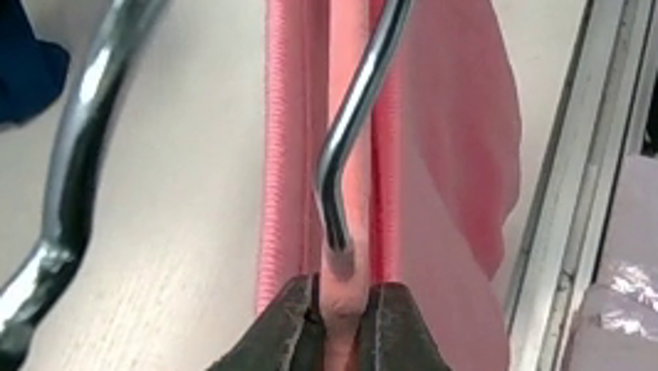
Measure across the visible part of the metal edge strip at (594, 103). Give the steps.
Actual size ≈ 4.1 cm
Edge pixels: (566, 96), (629, 112)
Size in the image = √((629 − 566)² + (112 − 96)²) = 65 px
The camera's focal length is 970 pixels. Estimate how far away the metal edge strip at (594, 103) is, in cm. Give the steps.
Depth = focal length × actual size ÷ size in the image = 970 × 4.1 ÷ 65 = 61.2 cm
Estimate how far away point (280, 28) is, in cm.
15.7
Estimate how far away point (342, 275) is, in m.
0.136
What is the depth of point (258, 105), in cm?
64.0
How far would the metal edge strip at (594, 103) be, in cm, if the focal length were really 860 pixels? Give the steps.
Depth = focal length × actual size ÷ size in the image = 860 × 4.1 ÷ 65 = 54.2 cm
